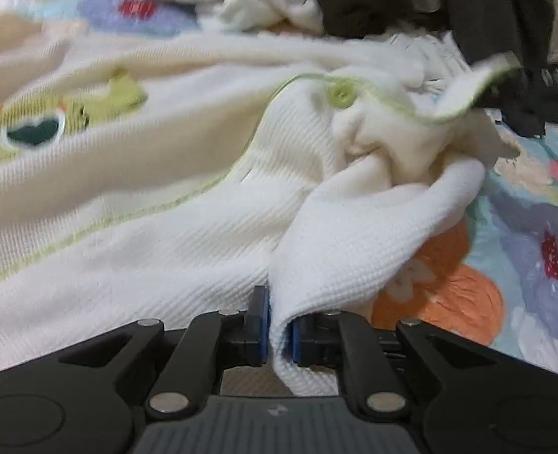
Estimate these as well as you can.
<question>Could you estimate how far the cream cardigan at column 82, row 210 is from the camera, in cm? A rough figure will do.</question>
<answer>16 cm</answer>
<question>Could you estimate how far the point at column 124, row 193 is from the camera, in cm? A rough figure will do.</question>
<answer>18 cm</answer>
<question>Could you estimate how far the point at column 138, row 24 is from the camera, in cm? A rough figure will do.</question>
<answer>34 cm</answer>
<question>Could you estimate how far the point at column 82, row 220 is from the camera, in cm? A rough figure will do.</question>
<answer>16 cm</answer>
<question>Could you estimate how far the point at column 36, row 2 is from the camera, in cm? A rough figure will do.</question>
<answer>31 cm</answer>
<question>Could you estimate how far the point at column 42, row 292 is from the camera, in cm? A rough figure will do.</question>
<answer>13 cm</answer>
